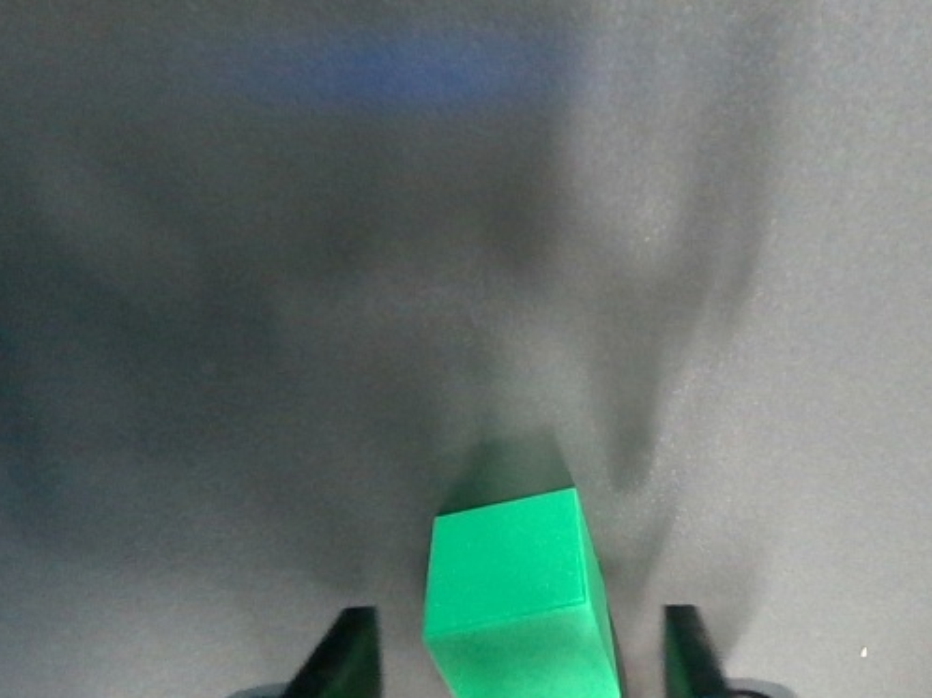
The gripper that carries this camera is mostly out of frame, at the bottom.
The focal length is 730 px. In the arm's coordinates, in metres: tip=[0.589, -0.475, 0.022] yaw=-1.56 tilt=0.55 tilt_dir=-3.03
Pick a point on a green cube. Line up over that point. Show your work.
Green cube: pixel (517, 624)
Where the gripper would land: (521, 671)
Gap right in the image ~ 0.000 m
Gap up in the image ~ 0.026 m
Image right, in the arm's axes = (cos(yaw), sin(yaw)) = (cos(-1.56), sin(-1.56)) = (0.011, -1.000)
Image up, in the arm's axes = (-sin(yaw), cos(yaw)) = (1.000, 0.011)
Move = gap right * image right + gap up * image up = 0.000 * (0.011, -1.000) + 0.026 * (1.000, 0.011) = (0.026, 0.000) m
Target = tip + move = (0.589, -0.475) + (0.026, 0.000) = (0.615, -0.475) m
Distance to move = sqrt(0.026**2 + 0.000**2) = 0.026 m
Lined up before moving (within 0.02 m)? 0.026 >= 0.02, so no
